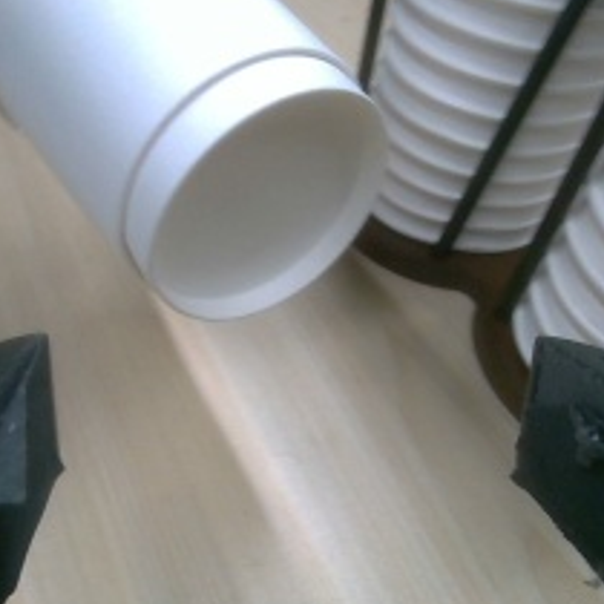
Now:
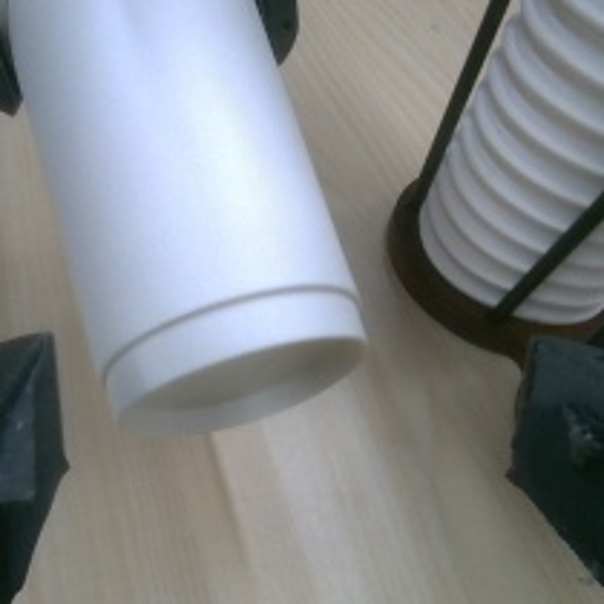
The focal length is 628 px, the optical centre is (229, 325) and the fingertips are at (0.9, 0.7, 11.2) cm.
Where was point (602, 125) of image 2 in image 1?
[498, 34]
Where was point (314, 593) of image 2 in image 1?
[300, 531]
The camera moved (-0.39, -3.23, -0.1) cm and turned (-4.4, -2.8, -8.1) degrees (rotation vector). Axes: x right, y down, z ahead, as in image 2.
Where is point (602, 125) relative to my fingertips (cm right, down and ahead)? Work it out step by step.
Same point in image 1: (498, 34)
Lens distortion: small
Corrected for the turn = (498, 34) rotated by (4.4, 2.8, 8.1) degrees = (591, 12)
Shift in y = 12 - 125 = -113 px
Pixels from centre = 12 - 325 = -313 px
Depth = (focal length * move down - pixels from centre * move ahead) / shift = (628 * (-3.23) - (-313) * (-0.1)) / (-113) = (-2028.44 - 31.3) / (-113) = -2059.74 / (-113) = 18.2 cm
Right of the camera = (x - centre x) * depth / focal length = (602 - 229) * 18.2 / 628 = 10.8 cm
Down from the camera = (y - centre y) * depth / focal length = (125 - 325) * 18.2 / 628 = -5.8 cm
From the fingertips = (right, down, depth) - fingertips = (10.8, -5.8, 18.2) - (0.9, 0.7, 11.2) = (9.9, -6.5, 7.0) cm
Is that point where the fingertips would close? no
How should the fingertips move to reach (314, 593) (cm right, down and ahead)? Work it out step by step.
Same point in image 1: (300, 531)
Lens distortion: small
Corrected for the turn = (300, 531) rotated by (4.4, 2.8, 8.1) degrees = (303, 490)
Shift in y = 490 - 593 = -103 px
Pixels from centre = 490 - 325 = 165 px
Depth = (focal length * move down - pixels from centre * move ahead) / shift = (628 * (-3.23) - 165 * (-0.1)) / (-103) = (-2028.44 - (-16.5)) / (-103) = -2011.94 / (-103) = 19.5 cm
Right of the camera = (x - centre x) * depth / focal length = (314 - 229) * 19.5 / 628 = 2.6 cm
Down from the camera = (y - centre y) * depth / focal length = (593 - 325) * 19.5 / 628 = 8.3 cm
From the fingertips = (right, down, depth) - fingertips = (2.6, 8.3, 19.5) - (0.9, 0.7, 11.2) = (1.7, 7.6, 8.3) cm
Is that point where the fingertips would close? no
